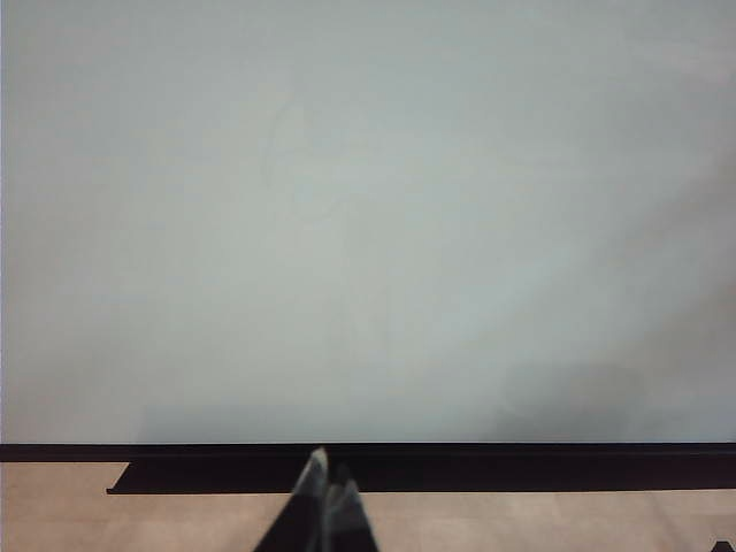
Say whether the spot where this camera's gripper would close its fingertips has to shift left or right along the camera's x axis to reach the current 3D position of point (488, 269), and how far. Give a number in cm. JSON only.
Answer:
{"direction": "right", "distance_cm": 10.2}

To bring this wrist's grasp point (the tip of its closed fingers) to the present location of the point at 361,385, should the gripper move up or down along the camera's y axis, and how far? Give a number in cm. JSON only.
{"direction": "down", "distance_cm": 6.2}

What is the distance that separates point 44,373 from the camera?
46.3cm

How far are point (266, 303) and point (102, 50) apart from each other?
0.218m

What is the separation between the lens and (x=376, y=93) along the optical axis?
1.245ft

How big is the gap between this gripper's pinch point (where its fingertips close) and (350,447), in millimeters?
424

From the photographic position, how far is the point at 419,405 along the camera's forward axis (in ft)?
1.620

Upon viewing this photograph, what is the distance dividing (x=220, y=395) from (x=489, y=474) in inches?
10.05

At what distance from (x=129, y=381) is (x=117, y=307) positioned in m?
0.074

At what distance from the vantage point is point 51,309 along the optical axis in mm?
438

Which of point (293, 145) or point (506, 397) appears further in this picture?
point (506, 397)

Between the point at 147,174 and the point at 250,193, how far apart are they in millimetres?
76

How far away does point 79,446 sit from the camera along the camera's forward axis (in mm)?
490

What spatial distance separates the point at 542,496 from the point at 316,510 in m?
0.436

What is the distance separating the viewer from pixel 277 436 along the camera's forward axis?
1.641ft

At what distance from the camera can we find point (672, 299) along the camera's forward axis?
46.0cm

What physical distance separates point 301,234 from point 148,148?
0.128 metres

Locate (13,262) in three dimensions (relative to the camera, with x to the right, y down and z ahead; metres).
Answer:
(-0.293, -0.012, 0.421)

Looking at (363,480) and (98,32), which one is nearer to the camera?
(98,32)

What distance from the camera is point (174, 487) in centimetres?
45.8

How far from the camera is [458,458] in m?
0.490

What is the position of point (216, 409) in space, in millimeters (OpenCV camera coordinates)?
(-149, 123, 485)

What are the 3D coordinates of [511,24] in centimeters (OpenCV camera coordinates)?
(9.3, -17.7, 36.7)

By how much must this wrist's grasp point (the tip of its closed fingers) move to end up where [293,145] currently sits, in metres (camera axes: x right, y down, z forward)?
(-0.054, -0.137, 0.296)
